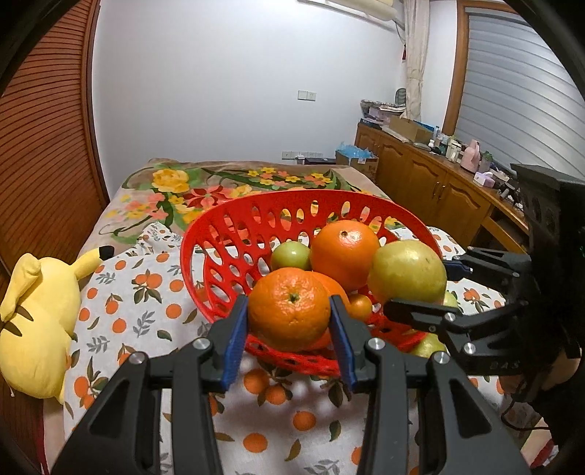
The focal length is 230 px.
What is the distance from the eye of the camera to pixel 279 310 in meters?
0.097

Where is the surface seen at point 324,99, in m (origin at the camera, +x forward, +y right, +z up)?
(1.780, 0.320, 1.344)

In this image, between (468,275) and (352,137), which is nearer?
(468,275)

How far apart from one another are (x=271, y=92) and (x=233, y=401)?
207.1cm

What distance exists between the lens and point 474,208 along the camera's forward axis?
3.296 ft

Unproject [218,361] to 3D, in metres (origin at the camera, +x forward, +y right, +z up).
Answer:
(0.070, -0.026, -0.043)

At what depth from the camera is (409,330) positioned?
159 millimetres

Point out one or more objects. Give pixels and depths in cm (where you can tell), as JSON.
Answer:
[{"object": "yellow plush toy", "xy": [33, 314]}, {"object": "larger", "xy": [344, 252], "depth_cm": 21.0}, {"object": "red perforated basket", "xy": [227, 234], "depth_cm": 23.8}, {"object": "pear", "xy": [408, 272], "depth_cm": 13.4}, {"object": "orange mandarin", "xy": [289, 309], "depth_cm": 9.7}, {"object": "small green fruit", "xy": [291, 256], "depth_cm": 25.2}]

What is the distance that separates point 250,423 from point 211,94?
205.2cm

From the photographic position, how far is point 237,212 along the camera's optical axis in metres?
0.252

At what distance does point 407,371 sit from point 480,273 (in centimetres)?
14.3

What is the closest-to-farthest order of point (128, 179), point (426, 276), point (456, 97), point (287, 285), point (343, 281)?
1. point (287, 285)
2. point (426, 276)
3. point (343, 281)
4. point (128, 179)
5. point (456, 97)

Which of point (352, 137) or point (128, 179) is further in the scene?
point (352, 137)

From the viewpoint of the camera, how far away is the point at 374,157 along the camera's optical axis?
179.3cm

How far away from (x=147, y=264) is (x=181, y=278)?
6.5cm

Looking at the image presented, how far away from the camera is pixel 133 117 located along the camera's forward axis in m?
1.368

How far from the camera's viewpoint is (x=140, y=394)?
0.045 metres

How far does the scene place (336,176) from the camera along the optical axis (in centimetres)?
129.1
